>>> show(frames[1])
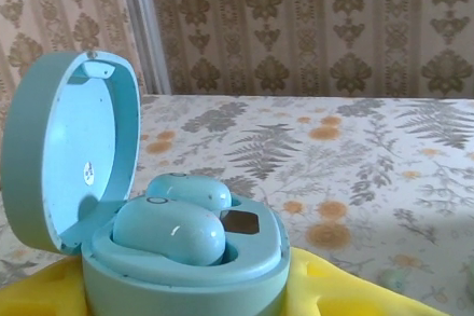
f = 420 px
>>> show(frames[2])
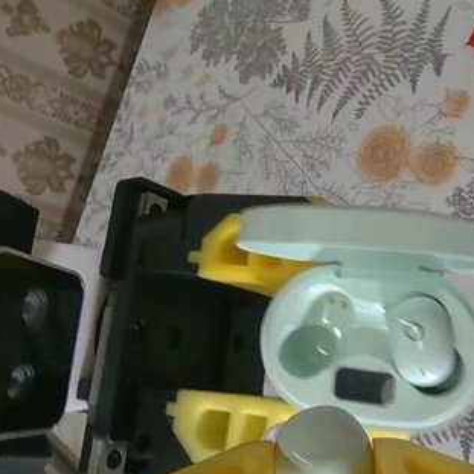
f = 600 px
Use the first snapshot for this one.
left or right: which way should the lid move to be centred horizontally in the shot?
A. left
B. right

B. right

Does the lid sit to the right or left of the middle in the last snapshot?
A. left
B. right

B. right

